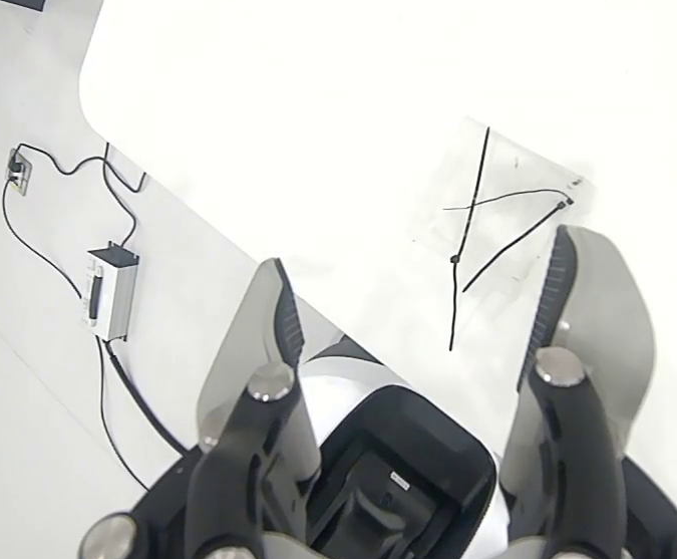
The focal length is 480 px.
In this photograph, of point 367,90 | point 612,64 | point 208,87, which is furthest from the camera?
point 208,87

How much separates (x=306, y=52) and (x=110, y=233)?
133.8 centimetres

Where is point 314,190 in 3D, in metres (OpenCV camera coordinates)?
(-0.014, -0.078, 0.414)

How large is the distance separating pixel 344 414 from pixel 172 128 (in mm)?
564

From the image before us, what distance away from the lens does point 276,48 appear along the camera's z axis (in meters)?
0.408

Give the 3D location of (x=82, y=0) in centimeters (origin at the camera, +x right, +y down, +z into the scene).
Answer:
(-79.2, -87.4, 151.5)

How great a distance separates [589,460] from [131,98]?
0.530 m

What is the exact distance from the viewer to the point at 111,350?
160.6 cm

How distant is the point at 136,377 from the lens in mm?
1573

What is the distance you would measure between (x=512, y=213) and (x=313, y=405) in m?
0.622

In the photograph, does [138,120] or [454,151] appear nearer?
[454,151]

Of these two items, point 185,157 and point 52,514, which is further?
point 52,514

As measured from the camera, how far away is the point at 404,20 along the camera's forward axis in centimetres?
35.3

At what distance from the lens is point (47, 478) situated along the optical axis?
72.36 inches

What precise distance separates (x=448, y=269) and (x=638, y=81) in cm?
18.2

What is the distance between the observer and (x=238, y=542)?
0.226ft

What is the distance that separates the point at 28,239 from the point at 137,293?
1.780 feet

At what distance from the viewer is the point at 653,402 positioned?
0.316 metres

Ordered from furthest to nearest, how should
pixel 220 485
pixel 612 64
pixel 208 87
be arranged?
pixel 208 87, pixel 612 64, pixel 220 485

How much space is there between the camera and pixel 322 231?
0.417 meters

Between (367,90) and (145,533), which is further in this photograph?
(367,90)

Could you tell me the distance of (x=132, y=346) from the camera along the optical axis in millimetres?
1567

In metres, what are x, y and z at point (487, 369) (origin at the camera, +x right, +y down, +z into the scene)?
(0.122, 0.069, 0.368)
